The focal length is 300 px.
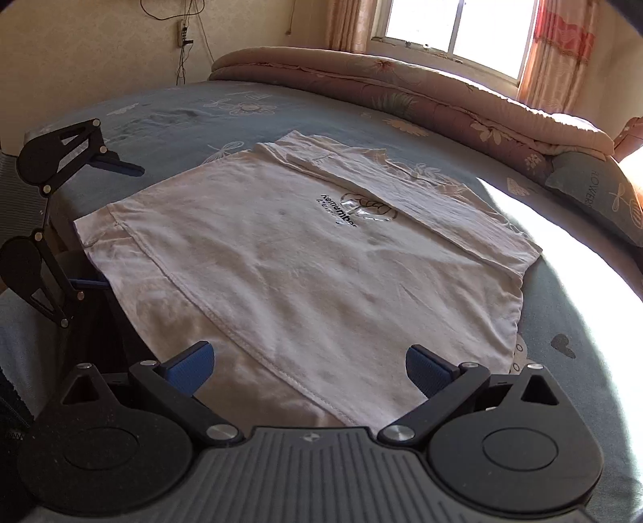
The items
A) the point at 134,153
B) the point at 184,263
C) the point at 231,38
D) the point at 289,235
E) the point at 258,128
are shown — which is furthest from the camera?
the point at 231,38

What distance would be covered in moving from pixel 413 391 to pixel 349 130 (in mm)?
649

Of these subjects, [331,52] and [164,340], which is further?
[331,52]

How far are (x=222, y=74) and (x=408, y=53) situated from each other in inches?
67.05

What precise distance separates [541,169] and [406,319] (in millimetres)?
890

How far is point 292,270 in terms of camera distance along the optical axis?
0.276 m

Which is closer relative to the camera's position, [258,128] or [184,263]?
[184,263]

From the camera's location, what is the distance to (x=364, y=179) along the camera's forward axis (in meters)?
0.452

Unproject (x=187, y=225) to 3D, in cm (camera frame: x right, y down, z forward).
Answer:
(-13.5, -5.7, 30.9)

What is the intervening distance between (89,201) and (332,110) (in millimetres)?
745

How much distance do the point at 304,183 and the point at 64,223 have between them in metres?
0.367

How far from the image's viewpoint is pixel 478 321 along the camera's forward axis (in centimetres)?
25.9

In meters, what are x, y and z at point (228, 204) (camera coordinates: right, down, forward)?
(-0.100, -0.089, 0.350)

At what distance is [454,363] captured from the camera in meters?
0.219

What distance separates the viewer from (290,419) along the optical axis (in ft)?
0.589

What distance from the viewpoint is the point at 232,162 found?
437mm

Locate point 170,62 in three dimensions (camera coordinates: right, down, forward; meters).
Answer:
(-0.906, -1.395, 1.421)

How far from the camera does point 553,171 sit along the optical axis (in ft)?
2.142

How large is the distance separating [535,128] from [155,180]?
42.34 inches

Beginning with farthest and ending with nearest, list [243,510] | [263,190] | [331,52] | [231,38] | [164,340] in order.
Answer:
1. [231,38]
2. [331,52]
3. [263,190]
4. [164,340]
5. [243,510]

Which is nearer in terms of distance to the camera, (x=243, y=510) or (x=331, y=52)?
(x=243, y=510)

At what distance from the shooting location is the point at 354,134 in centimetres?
65.7

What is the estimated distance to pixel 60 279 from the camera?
17.3cm
